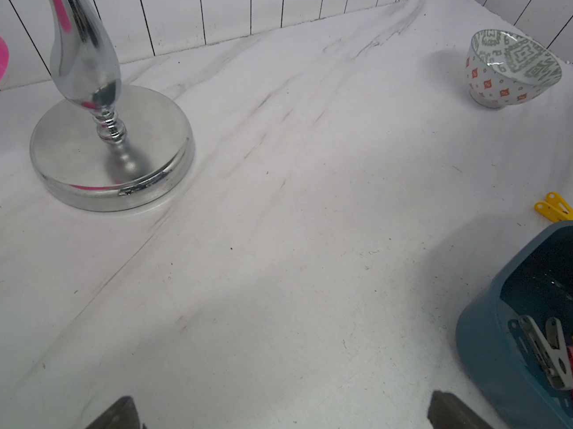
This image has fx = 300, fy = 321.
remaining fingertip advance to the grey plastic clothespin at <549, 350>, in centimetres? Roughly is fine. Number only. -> 12
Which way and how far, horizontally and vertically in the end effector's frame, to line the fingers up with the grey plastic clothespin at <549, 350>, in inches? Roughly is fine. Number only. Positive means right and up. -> (+9, -4)
